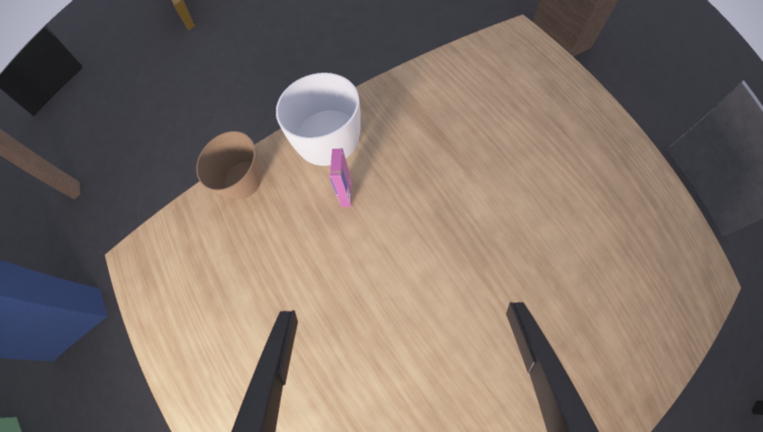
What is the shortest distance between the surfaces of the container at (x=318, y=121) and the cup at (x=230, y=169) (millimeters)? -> around 41 millimeters
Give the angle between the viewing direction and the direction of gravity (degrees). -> around 19 degrees
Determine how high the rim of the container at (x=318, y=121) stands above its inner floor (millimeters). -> around 75 millimeters
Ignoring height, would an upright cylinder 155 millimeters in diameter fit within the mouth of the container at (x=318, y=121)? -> no
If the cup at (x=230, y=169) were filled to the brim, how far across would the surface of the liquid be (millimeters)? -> around 83 millimeters
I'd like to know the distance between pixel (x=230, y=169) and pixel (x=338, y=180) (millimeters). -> around 204 millimeters
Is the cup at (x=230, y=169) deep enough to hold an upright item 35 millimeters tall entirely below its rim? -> yes
